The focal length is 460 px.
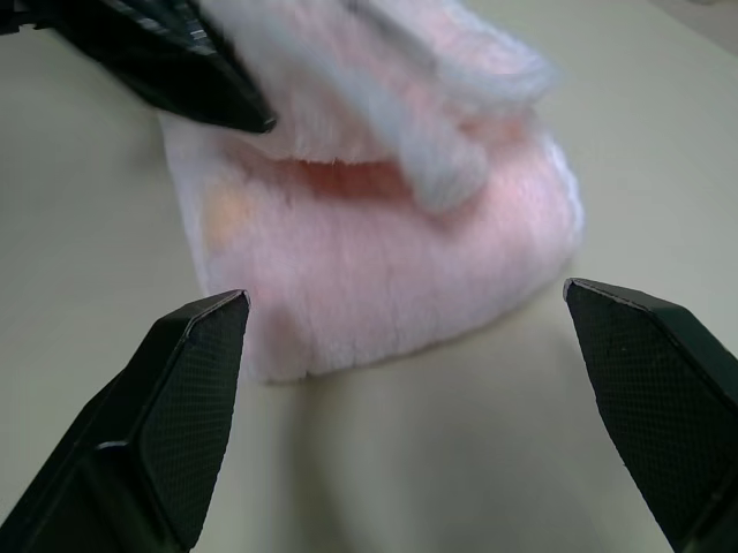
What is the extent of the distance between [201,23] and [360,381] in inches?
3.76

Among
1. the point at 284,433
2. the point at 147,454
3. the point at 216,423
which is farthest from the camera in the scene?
the point at 284,433

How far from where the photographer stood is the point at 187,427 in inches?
2.70

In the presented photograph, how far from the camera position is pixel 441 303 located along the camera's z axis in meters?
0.13

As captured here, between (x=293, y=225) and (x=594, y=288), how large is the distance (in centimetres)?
8.2

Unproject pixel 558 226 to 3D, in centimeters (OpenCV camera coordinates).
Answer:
(6.3, -1.6, 14.5)

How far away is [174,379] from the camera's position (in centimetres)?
6.6

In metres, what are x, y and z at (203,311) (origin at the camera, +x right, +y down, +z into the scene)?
(-0.028, 0.006, 0.079)

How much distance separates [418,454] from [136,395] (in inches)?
3.26

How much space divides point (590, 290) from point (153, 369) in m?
0.08

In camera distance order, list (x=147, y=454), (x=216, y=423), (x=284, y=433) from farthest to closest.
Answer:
(x=284, y=433)
(x=216, y=423)
(x=147, y=454)

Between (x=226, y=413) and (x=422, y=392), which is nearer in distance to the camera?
(x=226, y=413)

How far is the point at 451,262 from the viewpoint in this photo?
13.5 cm

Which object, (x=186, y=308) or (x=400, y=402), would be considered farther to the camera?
(x=400, y=402)

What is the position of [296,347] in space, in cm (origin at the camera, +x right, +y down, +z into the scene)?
(-1.9, 2.0, 12.9)

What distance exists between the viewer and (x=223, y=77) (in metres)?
0.09

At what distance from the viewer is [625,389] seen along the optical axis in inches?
3.15

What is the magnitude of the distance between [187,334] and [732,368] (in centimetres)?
8.0

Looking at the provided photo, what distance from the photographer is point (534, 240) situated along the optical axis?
0.461 feet

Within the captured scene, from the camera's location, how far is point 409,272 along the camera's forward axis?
5.26 inches

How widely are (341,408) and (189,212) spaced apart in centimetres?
7.6

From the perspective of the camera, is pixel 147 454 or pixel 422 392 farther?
pixel 422 392

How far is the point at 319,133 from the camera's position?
101mm
